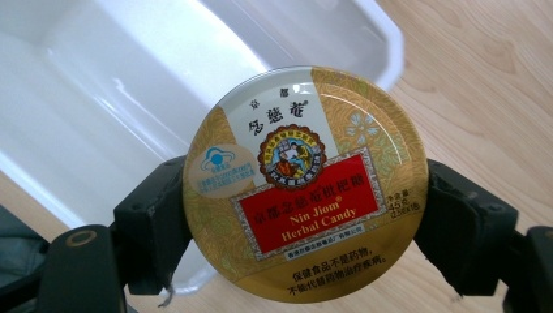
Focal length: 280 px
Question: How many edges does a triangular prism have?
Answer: Nine edges

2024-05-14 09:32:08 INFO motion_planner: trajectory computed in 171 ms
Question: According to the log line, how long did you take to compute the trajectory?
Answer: The trajectory was computed in 171 ms.

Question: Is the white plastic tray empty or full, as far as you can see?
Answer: The part of the white tray that I can see is empty.

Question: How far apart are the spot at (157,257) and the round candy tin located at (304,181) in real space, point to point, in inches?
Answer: ~1.6 inches.

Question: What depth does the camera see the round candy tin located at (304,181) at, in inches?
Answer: ~3.0 inches.

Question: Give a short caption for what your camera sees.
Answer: Herbal candy tin above a white tray

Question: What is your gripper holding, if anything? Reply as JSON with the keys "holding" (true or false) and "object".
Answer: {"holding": true, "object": "round gold candy tin"}

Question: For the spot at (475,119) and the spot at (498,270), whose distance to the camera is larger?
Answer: The spot at (475,119).

